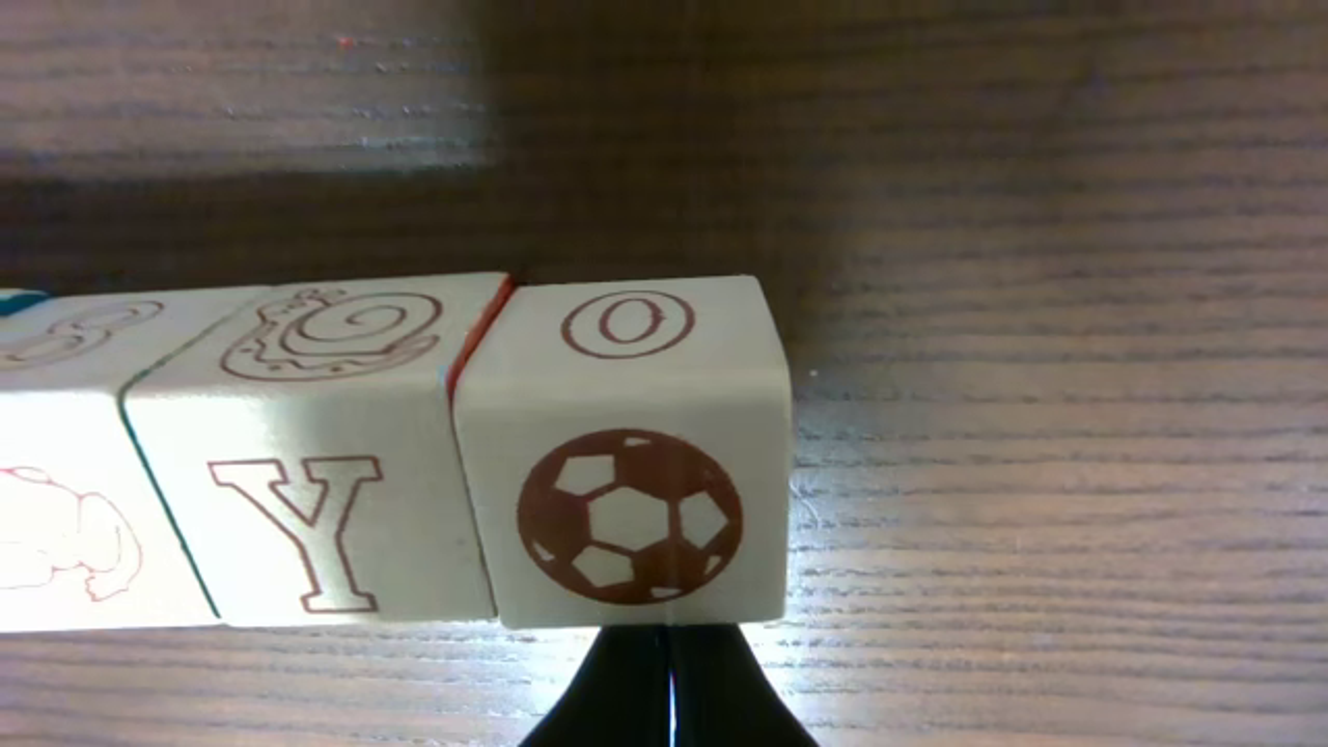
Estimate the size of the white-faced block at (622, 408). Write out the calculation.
Physical span ≈ 3.8 cm
Endpoints: (617, 282), (633, 622)
Span in pixels = sqrt((633 - 617)^2 + (622 - 282)^2) = 340 px
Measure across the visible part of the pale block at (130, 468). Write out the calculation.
Physical span ≈ 3.9 cm
Endpoints: (130, 295), (130, 625)
Span in pixels = 625 - 295 = 330 px
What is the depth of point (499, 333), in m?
0.071
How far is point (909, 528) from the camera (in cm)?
10.1
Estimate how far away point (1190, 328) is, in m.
0.087
